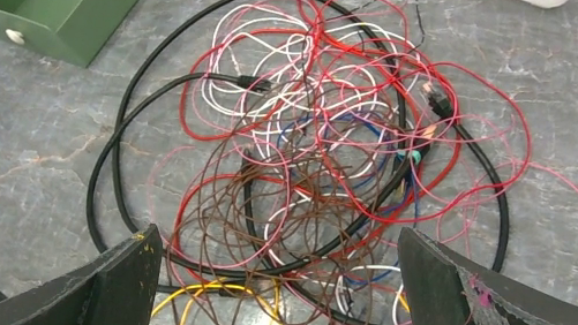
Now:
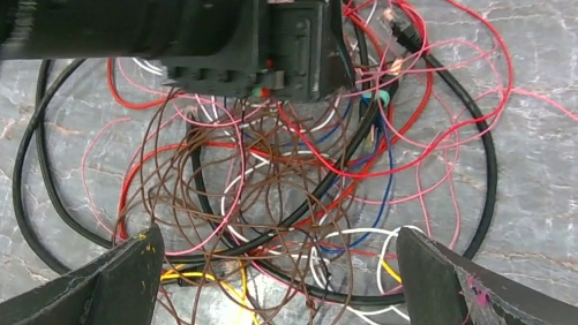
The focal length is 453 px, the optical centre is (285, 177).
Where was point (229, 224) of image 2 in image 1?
[270, 248]
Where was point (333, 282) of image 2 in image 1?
[354, 310]
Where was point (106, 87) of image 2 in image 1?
[177, 118]
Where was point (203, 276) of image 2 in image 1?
[244, 289]
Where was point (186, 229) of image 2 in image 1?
[232, 248]
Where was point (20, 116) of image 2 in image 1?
[100, 134]
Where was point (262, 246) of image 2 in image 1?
[296, 270]
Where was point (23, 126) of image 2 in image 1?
[102, 142]
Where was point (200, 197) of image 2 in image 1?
[247, 222]
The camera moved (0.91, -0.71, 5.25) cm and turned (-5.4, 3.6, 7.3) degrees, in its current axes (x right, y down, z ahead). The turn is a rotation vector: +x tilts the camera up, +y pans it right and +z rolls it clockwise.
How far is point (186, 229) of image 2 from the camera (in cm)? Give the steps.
Same point in image 1: (232, 248)
Lens distortion: small
With the camera's turn undone = (232, 248) rotated by (5.4, -3.6, -7.3) degrees = (210, 213)
Parallax in x = 210 - 186 = 24 px
Pixels from centre = 210 - 285 = -75 px
Depth = (focal length * move right - pixels from centre * move ahead) / parallax = (453 * 0.91 - (-75) * 5.25) / 24 = (412.23 - (-393.75)) / 24 = 805.98 / 24 = 33.6 cm
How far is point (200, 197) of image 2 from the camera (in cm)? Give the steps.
Same point in image 1: (247, 222)
Lens distortion: small
With the camera's turn undone = (247, 222) rotated by (5.4, -3.6, -7.3) degrees = (222, 186)
Parallax in x = 222 - 200 = 22 px
Pixels from centre = 222 - 285 = -63 px
Depth = (focal length * move right - pixels from centre * move ahead) / parallax = (453 * 0.91 - (-63) * 5.25) / 22 = (412.23 - (-330.75)) / 22 = 742.98 / 22 = 33.8 cm
